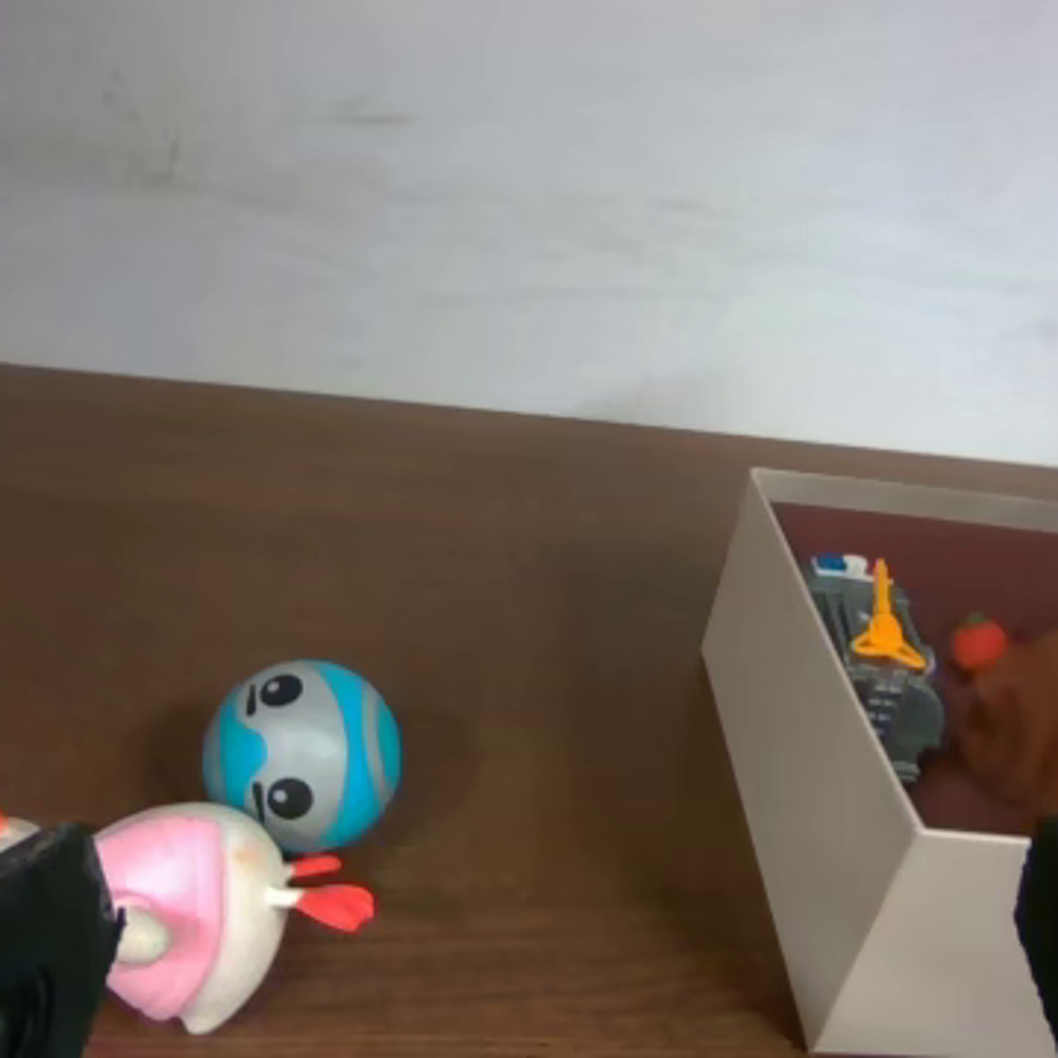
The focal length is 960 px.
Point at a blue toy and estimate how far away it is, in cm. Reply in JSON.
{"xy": [301, 753], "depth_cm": 27.0}
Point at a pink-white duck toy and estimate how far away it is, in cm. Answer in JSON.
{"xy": [198, 871], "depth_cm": 23.3}
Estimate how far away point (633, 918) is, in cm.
30.1
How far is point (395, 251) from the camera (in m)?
0.572
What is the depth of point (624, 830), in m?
0.333
